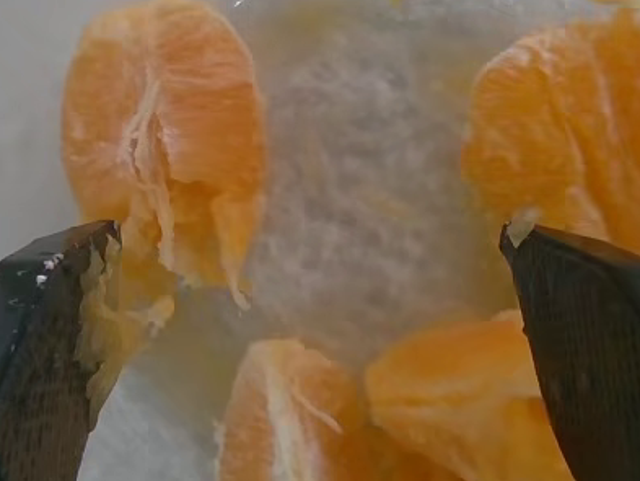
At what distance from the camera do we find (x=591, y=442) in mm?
83

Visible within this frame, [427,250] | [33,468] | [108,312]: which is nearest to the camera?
[33,468]

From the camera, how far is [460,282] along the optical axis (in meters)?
0.143

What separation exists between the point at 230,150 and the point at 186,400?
0.061 m

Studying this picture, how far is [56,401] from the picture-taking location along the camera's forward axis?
2.88 inches

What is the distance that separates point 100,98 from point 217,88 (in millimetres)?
23

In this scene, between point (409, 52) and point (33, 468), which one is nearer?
point (33, 468)

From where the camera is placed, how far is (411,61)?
14.5 cm

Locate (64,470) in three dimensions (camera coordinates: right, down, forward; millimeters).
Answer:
(-31, 27, 76)

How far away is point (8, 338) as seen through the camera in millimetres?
64

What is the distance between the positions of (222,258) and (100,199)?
0.026 meters

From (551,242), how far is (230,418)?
0.070 metres

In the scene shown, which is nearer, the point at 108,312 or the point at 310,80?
the point at 108,312

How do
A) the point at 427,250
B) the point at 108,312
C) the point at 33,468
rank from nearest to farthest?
1. the point at 33,468
2. the point at 108,312
3. the point at 427,250

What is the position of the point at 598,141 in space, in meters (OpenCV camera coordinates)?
(0.047, -0.017, 0.114)

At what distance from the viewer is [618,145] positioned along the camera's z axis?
113 mm

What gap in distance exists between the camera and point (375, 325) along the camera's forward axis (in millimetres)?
145

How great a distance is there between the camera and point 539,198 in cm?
11.8

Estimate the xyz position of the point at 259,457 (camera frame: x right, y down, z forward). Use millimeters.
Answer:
(-12, 40, 122)

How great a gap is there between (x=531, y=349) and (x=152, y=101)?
0.260 feet

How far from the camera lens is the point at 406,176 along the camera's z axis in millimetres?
145

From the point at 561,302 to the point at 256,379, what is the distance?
5.9 centimetres
